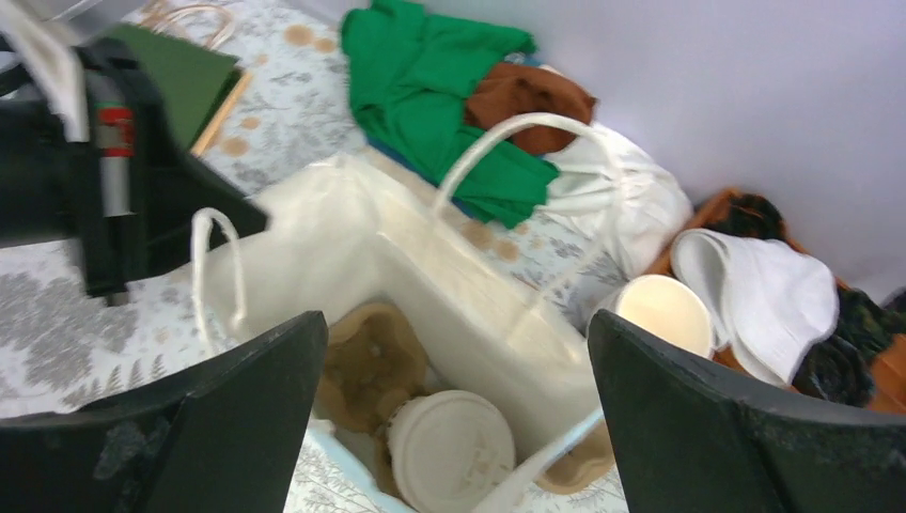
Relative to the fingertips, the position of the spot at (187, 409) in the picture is lower.
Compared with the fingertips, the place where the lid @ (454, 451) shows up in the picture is lower.
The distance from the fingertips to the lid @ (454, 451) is 21.3 cm.
